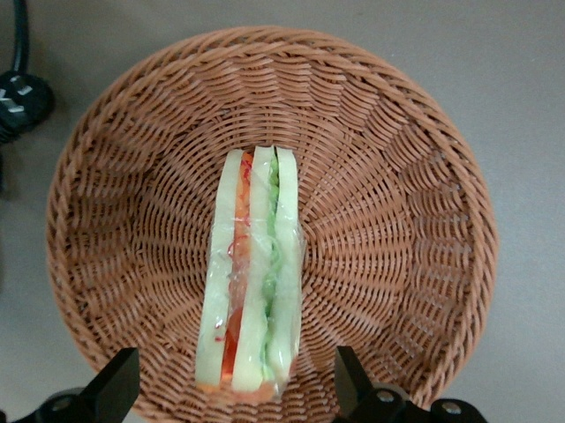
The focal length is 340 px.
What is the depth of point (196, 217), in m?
0.260
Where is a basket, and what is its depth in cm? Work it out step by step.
Position in the image: (424, 212)
Opposite edges: (48, 224), (494, 224)
Size in pixels = 494 - 48 = 446 px
True size ≈ 28.5 cm
Distance from the camera = focal length · true size / size in pixels = 340 · 28.5 / 446 = 21.7 cm
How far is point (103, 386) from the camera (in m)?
0.113
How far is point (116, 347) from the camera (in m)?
0.252
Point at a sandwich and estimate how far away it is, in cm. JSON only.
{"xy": [252, 278], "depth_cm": 17.2}
